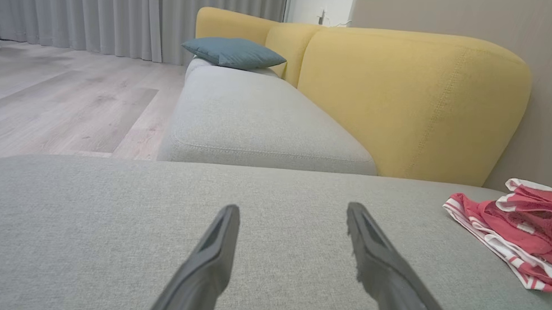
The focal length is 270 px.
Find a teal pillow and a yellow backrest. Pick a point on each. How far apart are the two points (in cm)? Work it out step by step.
Teal pillow: pixel (230, 52), depth ≈ 158.3 cm
Yellow backrest: pixel (424, 93), depth ≈ 67.2 cm
Difference in the image plane ≈ 88.3 cm
Depth difference = 158.3 − 67.2 = 91.1 cm
Distance = √(difference in the image plane² + depth difference²) = √(88.3² + 91.1²) = 126.9 cm
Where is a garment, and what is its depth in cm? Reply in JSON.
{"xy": [532, 226], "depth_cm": 37.1}
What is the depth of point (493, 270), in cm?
33.4
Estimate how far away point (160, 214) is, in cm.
30.6
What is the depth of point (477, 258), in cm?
34.8
